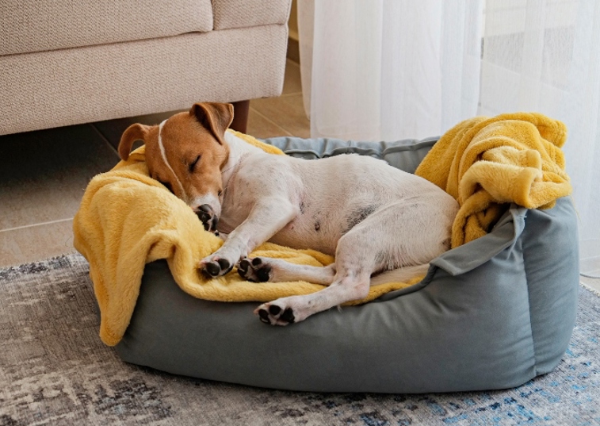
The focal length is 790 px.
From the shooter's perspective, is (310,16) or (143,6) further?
(310,16)

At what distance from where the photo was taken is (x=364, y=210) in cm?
239

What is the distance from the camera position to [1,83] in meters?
3.09

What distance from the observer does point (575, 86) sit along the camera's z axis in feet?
8.86

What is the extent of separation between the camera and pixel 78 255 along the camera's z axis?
281 cm

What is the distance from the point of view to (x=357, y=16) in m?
3.79

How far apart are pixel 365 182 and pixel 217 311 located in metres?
0.68

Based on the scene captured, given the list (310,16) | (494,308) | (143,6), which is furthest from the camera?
(310,16)

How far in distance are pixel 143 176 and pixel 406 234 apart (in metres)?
0.85

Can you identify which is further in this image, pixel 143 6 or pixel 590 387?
pixel 143 6

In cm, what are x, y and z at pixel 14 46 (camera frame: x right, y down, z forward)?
(-111, -65, 306)

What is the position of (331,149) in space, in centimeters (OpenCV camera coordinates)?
(12, -25, 304)

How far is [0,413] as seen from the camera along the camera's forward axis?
1.96 m

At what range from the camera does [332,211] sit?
2451mm

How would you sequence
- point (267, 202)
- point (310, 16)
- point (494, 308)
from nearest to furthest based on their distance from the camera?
point (494, 308) → point (267, 202) → point (310, 16)

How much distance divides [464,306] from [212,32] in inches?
78.0

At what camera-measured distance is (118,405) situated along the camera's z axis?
77.9 inches

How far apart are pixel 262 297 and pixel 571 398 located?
83cm

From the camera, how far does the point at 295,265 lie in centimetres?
223

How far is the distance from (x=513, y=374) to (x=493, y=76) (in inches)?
58.0

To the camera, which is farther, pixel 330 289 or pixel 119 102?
pixel 119 102

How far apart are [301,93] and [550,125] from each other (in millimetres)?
2558

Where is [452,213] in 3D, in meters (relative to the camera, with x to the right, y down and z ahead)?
(0.45, 0.00, 2.33)
